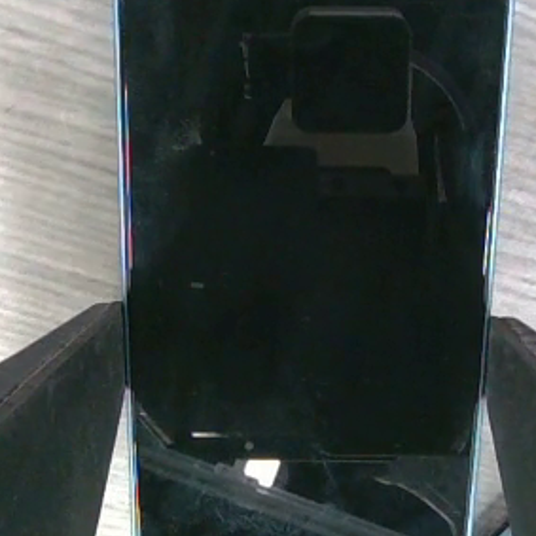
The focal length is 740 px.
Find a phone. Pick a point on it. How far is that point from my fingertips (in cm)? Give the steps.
Where the fingertips would meet: at (303, 333), depth ≈ 14.9 cm
Phone: at (311, 72), depth ≈ 13.4 cm
Forward = object depth - fingertip depth = 13.4 - 14.9 = -1.5 cm
Right of the fingertips ≈ 0.2 cm
Down from the fingertips ≈ -4.9 cm
Total distance = √(forward² + right² + down²) = √((-1.5)² + 0.2² + (-4.9)²) = 5.1 cm
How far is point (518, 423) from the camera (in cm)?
12.3
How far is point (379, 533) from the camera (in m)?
0.156
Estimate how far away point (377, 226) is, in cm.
14.2
